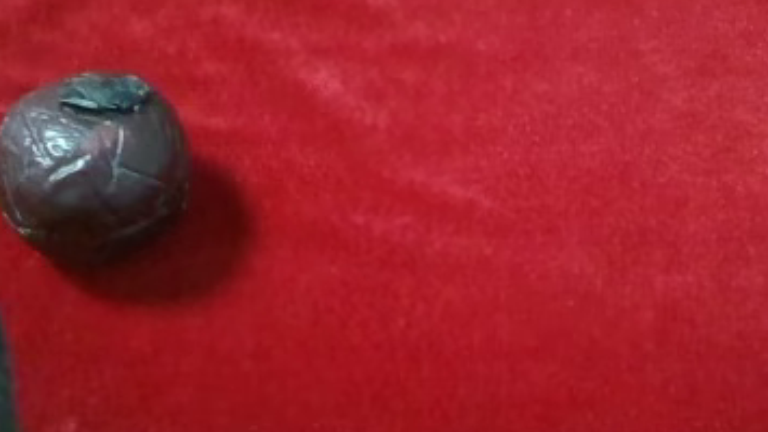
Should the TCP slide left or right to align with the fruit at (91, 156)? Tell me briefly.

Looks like left.

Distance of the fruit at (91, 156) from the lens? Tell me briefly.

Roughly 38.5 centimetres.

